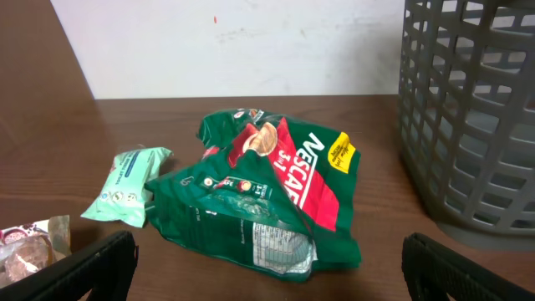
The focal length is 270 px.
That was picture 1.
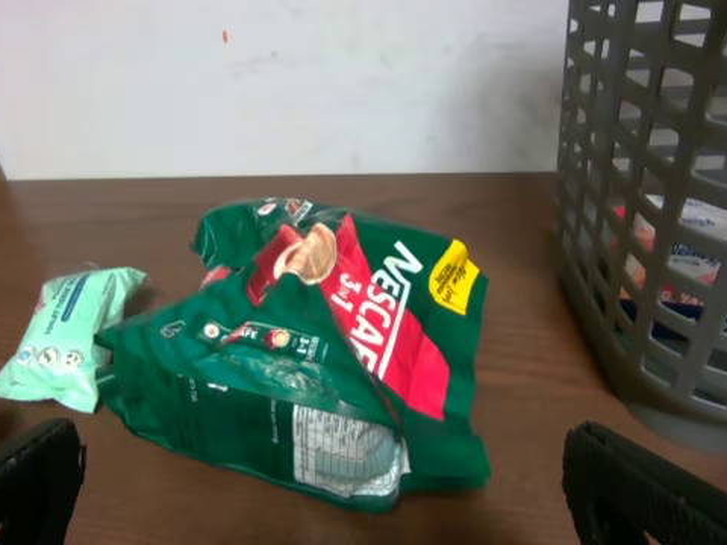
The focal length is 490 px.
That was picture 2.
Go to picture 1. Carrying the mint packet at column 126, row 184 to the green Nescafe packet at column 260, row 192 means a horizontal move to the right in the frame.
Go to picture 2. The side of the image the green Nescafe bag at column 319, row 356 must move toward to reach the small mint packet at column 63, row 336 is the left.
